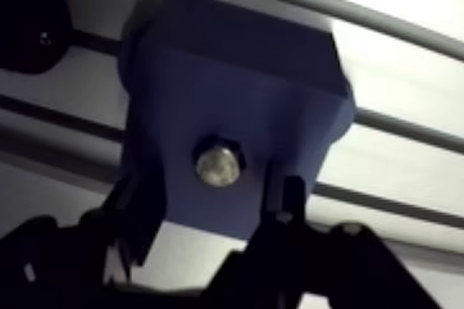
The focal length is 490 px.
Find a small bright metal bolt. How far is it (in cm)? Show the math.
Pixel: (218, 163)
Opposite edges: (195, 166), (240, 166)
Size in the image = 240 - 195 = 45 px
Real size: about 1.6 cm
Depth = focal length * real size / size in the image = 490 * 1.6 / 45 = 17.4 cm
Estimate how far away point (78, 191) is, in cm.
25.6
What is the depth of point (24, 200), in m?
0.262
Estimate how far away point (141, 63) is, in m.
0.162
